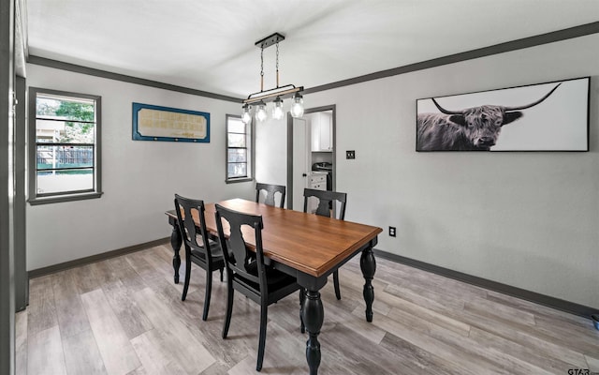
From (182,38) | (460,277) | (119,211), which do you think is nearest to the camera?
(182,38)

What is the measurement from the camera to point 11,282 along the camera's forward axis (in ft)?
3.40

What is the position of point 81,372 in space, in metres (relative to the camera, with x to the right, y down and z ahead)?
(-1.36, 1.16, 1.62)

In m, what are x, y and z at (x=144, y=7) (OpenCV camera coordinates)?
(-1.15, -1.33, 1.91)

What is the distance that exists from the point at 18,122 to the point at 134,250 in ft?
6.46

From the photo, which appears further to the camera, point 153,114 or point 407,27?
point 153,114

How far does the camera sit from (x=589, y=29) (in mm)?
2109

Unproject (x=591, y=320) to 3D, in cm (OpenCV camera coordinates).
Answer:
(241, 109, 213)

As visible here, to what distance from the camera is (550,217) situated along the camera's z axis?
2.33 meters

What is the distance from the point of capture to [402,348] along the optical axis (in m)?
1.83

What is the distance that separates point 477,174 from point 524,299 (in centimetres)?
125

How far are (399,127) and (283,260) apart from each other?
2412 millimetres

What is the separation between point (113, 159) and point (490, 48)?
14.7 feet

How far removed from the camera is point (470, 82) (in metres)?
2.68

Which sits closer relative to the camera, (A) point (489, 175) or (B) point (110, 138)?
(A) point (489, 175)

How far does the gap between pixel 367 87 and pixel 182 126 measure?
280cm

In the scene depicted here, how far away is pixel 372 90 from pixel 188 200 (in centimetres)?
264

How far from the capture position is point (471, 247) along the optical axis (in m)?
2.76

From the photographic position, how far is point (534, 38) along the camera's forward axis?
7.59 feet

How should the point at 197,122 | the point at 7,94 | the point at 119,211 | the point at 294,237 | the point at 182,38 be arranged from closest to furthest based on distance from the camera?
the point at 7,94
the point at 294,237
the point at 182,38
the point at 119,211
the point at 197,122

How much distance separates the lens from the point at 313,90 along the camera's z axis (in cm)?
403

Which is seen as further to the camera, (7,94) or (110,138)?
(110,138)

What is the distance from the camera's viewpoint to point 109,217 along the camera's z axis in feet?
11.0
